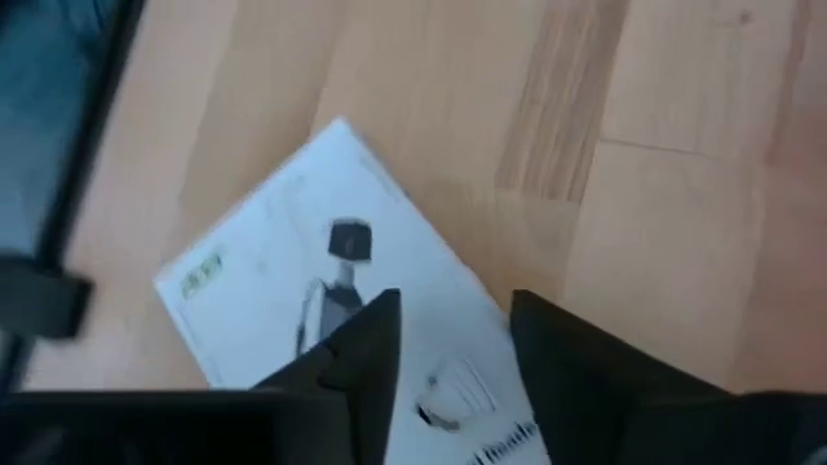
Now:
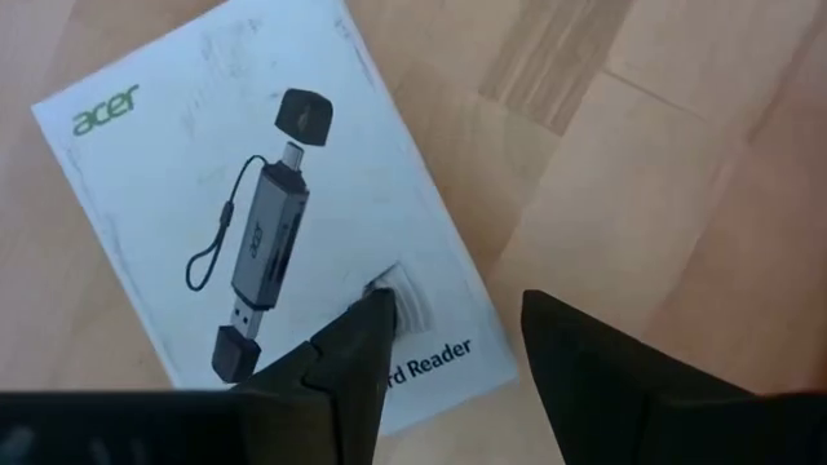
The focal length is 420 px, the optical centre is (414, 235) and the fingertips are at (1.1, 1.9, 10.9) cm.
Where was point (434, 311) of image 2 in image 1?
[496, 392]
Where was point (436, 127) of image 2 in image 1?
[464, 224]
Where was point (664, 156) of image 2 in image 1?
[687, 197]
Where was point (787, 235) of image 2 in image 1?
out of view
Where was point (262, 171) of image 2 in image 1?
[324, 291]
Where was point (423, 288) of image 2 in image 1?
[481, 372]
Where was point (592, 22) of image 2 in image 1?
[579, 105]
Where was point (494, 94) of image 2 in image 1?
[508, 185]
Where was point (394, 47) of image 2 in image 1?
[415, 168]
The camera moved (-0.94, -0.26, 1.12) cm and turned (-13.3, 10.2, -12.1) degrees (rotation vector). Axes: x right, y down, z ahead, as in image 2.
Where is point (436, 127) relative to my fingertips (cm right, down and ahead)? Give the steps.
In image 1: (464, 224)
Lens distortion: small
Without the rotation = (464, 224) rotated by (13.3, -10.2, 12.1) degrees = (401, 128)
Shift in x = 401 - 436 = -35 px
Pixels from centre = 401 - 414 = -13 px
Depth = (focal length × move right - pixels from centre × move ahead) / shift = (420 × (-0.94) - (-13) × 1.12) / (-35) = (-394.8 - (-14.56)) / (-35) = -380.24 / (-35) = 10.9 cm
Right of the camera = (x - centre x) × depth / focal length = (436 - 414) × 10.9 / 420 = 0.6 cm
Down from the camera = (y - centre y) × depth / focal length = (127 - 235) × 10.9 / 420 = -2.8 cm
From the fingertips = (right, down, depth) - fingertips = (0.6, -2.8, 10.9) - (1.1, 1.9, 10.9) = (-0.5, -4.7, 0.0) cm
Between the fingers? no
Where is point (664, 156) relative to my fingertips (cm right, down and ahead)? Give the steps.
In image 1: (687, 197)
Lens distortion: small
Without the rotation = (687, 197) rotated by (13.3, -10.2, 12.1) degrees = (609, 152)
Shift in x = 609 - 664 = -55 px
Pixels from centre = 609 - 414 = 195 px
Depth = (focal length × move right - pixels from centre × move ahead) / shift = (420 × (-0.94) - 195 × 1.12) / (-55) = (-394.8 - 218.4) / (-55) = -613.2 / (-55) = 11.1 cm
Right of the camera = (x - centre x) × depth / focal length = (664 - 414) × 11.1 / 420 = 6.6 cm
Down from the camera = (y - centre y) × depth / focal length = (156 - 235) × 11.1 / 420 = -2.1 cm
From the fingertips = (right, down, depth) - fingertips = (6.6, -2.1, 11.1) - (1.1, 1.9, 10.9) = (5.5, -4.0, 0.2) cm
Between the fingers? no
